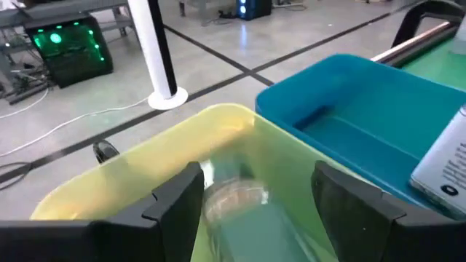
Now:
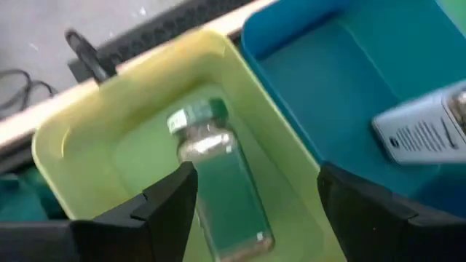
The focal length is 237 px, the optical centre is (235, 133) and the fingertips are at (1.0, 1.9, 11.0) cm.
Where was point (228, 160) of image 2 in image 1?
[265, 210]
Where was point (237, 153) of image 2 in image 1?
[273, 205]
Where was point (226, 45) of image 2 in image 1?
[254, 116]
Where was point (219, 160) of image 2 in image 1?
[254, 211]
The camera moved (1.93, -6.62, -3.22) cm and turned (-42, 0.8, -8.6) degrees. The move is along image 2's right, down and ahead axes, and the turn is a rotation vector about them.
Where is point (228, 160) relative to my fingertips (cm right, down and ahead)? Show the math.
Same point in image 1: (265, 210)
Lens distortion: small
With the camera's turn undone = (265, 210) rotated by (42, -0.8, 8.6) degrees = (264, 32)
Parallax in y = 32 − 160 = -128 px
Pixels from centre = 32 − 133 = -101 px
Depth = (focal length × move down − pixels from centre × move ahead) ÷ parallax = (237 × (-6.62) − (-101) × (-3.22)) ÷ (-128) = (-1568.94 − 325.22) ÷ (-128) = -1894.16 ÷ (-128) = 14.8 cm
Right of the camera = (x − centre x) × depth ÷ focal length = (228 − 235) × 14.8 ÷ 237 = -0.4 cm
Down from the camera = (y − centre y) × depth ÷ focal length = (160 − 133) × 14.8 ÷ 237 = 1.7 cm
Offset = (right, down, depth) − fingertips = (-0.4, 1.7, 14.8) − (1.0, 1.9, 11.0) = (-1.4, -0.2, 3.8) cm
Between the fingers? no
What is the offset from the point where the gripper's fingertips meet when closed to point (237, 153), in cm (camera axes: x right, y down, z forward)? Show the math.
Same point in image 1: (273, 205)
Lens distortion: small
With the camera's turn undone = (273, 205) rotated by (42, -0.8, 8.6) degrees = (274, 28)
Parallax in y = 28 − 153 = -125 px
Pixels from centre = 28 − 133 = -105 px
Depth = (focal length × move down − pixels from centre × move ahead) ÷ parallax = (237 × (-6.62) − (-105) × (-3.22)) ÷ (-125) = (-1568.94 − 338.1) ÷ (-125) = -1907.04 ÷ (-125) = 15.3 cm
Right of the camera = (x − centre x) × depth ÷ focal length = (237 − 235) × 15.3 ÷ 237 = 0.1 cm
Down from the camera = (y − centre y) × depth ÷ focal length = (153 − 133) × 15.3 ÷ 237 = 1.3 cm
Offset = (right, down, depth) − fingertips = (0.1, 1.3, 15.3) − (1.0, 1.9, 11.0) = (-0.9, -0.6, 4.3) cm
Between the fingers? no
